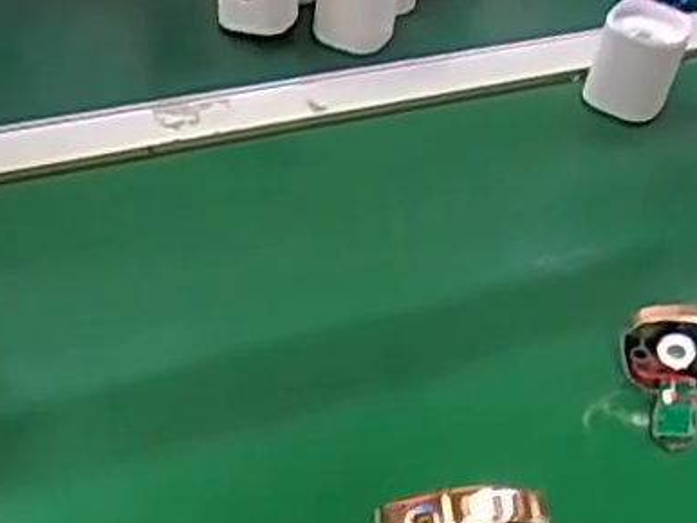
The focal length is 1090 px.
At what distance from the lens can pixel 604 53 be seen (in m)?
0.799

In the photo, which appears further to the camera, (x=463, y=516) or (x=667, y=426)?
(x=667, y=426)

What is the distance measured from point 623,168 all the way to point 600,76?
0.071m

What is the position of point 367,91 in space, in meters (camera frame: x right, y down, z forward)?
(0.013, -0.119, 0.772)

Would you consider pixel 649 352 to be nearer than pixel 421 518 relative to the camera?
No

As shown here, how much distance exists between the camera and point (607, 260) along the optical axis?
83.8 centimetres

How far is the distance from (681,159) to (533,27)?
0.217m

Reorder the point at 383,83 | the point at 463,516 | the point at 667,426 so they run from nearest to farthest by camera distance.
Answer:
the point at 463,516
the point at 667,426
the point at 383,83

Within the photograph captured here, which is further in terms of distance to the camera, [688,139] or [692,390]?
[688,139]

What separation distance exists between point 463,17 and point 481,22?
0.019 m

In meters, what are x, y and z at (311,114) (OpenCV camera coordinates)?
(-0.026, -0.102, 0.762)

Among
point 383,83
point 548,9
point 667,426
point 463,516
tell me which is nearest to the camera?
point 463,516

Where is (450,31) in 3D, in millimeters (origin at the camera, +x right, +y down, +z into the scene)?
(87, -196, 946)

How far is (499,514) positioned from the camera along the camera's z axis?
1.154 feet

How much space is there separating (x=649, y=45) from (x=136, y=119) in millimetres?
361

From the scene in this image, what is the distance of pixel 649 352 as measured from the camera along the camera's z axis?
23.50 inches

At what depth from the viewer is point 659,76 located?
796mm

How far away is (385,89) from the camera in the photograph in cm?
77.6

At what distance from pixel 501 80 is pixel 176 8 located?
11.00 inches

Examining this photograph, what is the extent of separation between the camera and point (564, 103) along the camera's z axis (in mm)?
825

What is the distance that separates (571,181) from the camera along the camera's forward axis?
835 millimetres

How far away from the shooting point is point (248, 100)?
75.3 centimetres

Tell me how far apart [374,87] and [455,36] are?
0.202 m
